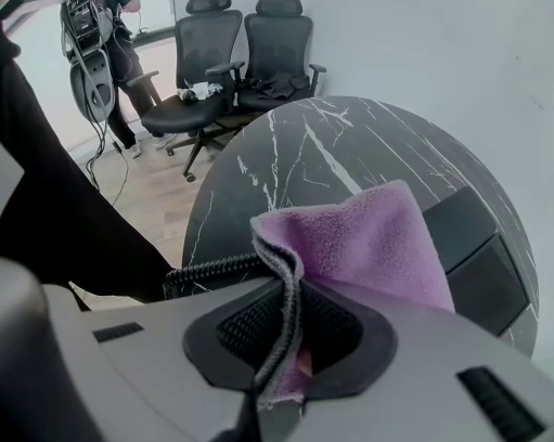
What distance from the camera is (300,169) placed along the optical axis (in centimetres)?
21.9

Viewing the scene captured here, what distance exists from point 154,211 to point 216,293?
48.96 inches

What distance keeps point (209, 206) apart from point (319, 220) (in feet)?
0.454

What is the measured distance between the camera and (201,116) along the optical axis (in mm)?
748

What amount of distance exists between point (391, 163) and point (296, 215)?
0.245 meters

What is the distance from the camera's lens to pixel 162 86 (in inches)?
35.39

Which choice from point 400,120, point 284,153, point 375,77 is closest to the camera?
point 284,153

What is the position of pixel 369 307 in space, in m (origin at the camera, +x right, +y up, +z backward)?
(0.040, -0.040, -0.064)

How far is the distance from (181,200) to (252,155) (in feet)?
3.384

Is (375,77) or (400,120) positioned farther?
(375,77)

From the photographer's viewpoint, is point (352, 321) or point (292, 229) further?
point (292, 229)

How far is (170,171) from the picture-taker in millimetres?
1168

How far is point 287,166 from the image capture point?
22.1 centimetres

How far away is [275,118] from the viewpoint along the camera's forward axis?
0.281 m

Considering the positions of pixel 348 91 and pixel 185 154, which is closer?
pixel 348 91

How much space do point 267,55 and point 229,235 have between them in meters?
1.444

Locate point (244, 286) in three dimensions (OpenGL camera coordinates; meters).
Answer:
(-0.019, -0.039, -0.095)

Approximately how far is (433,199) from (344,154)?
170mm

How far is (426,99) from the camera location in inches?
15.05

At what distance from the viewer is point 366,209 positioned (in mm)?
99

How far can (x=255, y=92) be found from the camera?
2.930 feet

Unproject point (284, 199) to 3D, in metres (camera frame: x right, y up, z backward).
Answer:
(0.009, 0.025, -0.196)

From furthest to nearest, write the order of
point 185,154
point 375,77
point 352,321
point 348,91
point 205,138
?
1. point 185,154
2. point 205,138
3. point 348,91
4. point 375,77
5. point 352,321
